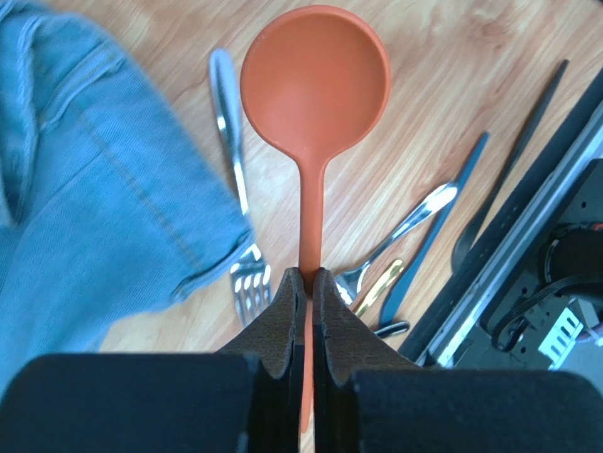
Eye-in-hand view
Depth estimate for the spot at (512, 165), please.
Roughly 0.347 m.

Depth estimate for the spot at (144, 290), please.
Roughly 0.224 m.

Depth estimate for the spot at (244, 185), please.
Roughly 0.280 m.

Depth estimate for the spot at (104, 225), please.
Roughly 0.224 m.

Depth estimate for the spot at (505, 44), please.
Roughly 0.335 m.

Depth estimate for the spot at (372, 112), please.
Roughly 0.124 m.

